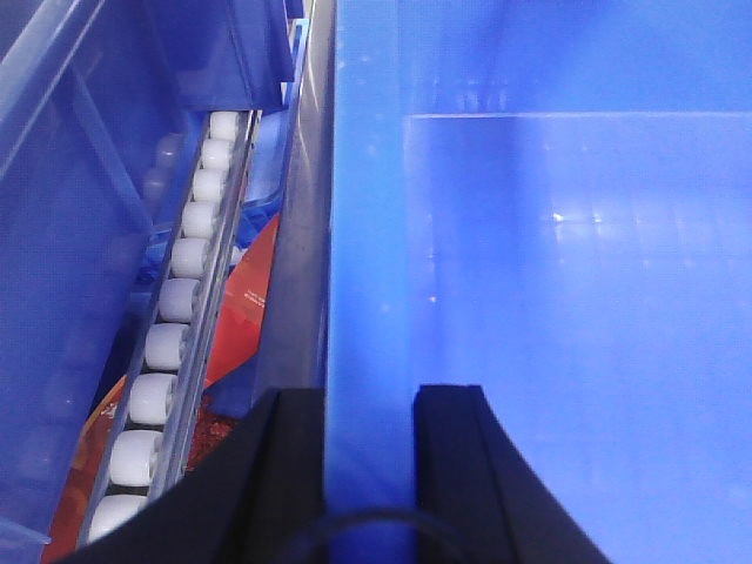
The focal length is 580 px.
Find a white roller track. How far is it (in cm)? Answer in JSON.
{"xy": [178, 307], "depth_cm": 40.6}
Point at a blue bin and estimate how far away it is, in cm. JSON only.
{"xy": [529, 295], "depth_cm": 28.4}
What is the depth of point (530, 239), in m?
0.299
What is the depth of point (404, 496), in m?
0.090
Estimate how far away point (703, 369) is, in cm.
27.6
